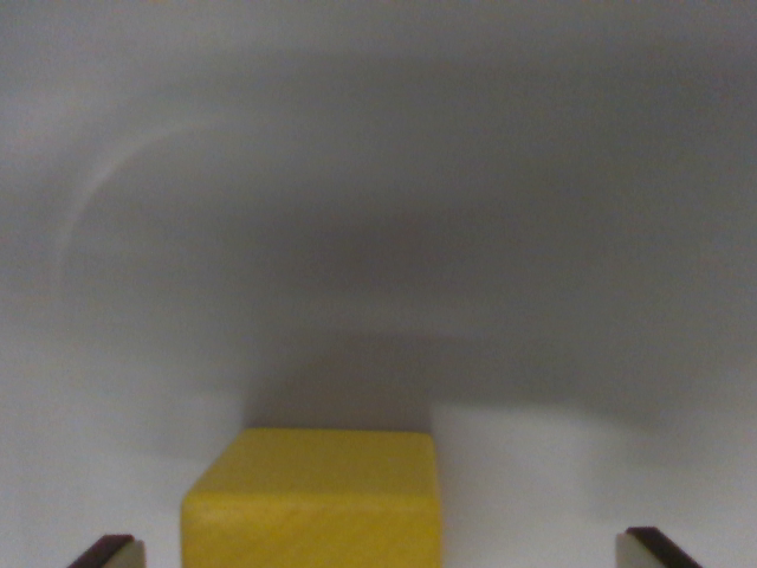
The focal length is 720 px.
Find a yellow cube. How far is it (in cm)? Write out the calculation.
Location: (290, 497)
Opposite edges: (185, 498), (438, 498)
Size in pixels = 438 - 185 = 253 px
Physical size ~ 4.3 cm
Distance = focal length * physical size / size in pixels = 720 * 4.3 / 253 = 12.2 cm
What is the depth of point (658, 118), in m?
0.154
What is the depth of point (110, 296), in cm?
16.2
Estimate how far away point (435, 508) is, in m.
0.120
